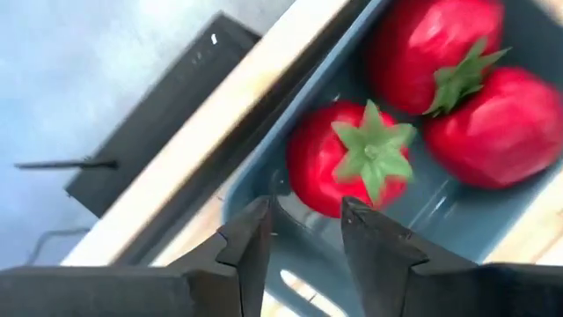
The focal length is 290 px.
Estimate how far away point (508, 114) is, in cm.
14.4
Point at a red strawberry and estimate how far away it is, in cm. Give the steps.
Pixel: (352, 167)
Edges: (286, 155), (408, 163)
Apparent size = √((408 - 286)² + (163 - 155)²) = 122 px
Real size ≈ 6.4 cm
Distance from the camera = focal length × real size / apparent size = 290 × 6.4 / 122 = 15.2 cm
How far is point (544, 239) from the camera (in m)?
0.217
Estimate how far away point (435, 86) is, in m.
0.147
